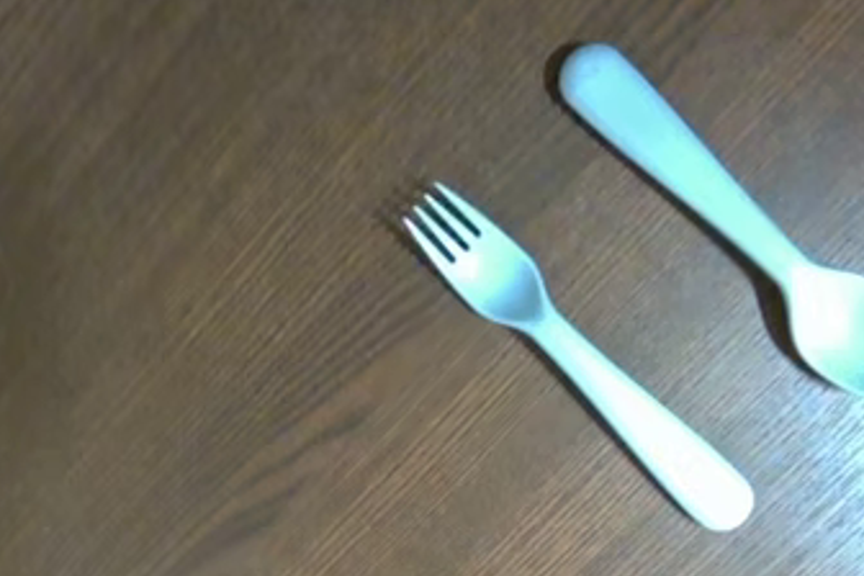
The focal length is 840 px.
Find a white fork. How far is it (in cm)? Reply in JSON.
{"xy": [579, 353], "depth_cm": 29.1}
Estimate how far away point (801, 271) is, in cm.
27.7
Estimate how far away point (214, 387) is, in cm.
30.9
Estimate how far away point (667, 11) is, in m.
0.275
